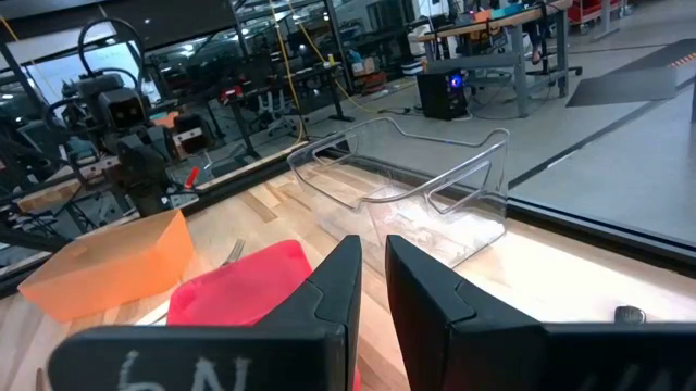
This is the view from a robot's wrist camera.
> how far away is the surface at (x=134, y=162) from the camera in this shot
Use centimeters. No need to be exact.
The depth is 49 centimeters.
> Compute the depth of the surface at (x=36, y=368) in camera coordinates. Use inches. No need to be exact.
The depth is 15 inches.
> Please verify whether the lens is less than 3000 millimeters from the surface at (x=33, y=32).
no
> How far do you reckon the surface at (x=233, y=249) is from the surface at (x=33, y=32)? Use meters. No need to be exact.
Estimated: 5.01 meters.
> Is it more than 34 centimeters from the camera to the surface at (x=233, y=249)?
yes
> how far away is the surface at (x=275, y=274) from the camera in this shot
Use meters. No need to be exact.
That's 0.35 meters.
